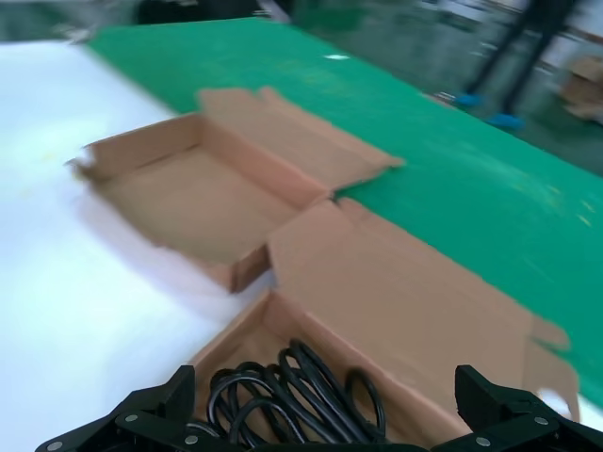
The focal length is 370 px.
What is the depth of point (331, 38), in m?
3.429
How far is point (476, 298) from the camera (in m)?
0.419
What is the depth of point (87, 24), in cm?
110.9
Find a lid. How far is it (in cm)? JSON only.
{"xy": [413, 310], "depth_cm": 37.5}
